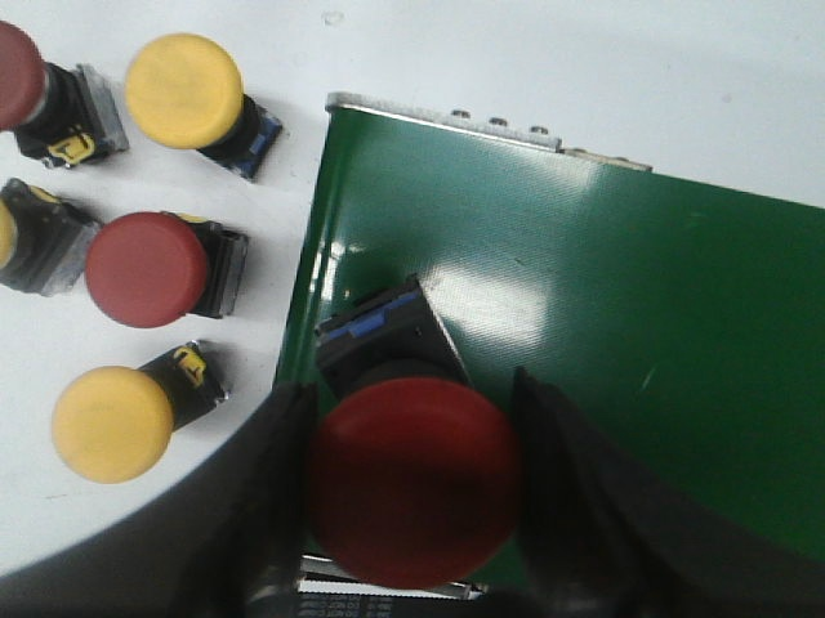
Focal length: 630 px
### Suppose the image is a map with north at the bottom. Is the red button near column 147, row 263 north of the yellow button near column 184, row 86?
yes

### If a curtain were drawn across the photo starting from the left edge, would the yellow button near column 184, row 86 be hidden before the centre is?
yes

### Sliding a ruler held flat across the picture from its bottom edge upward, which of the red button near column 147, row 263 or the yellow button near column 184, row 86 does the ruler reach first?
the red button

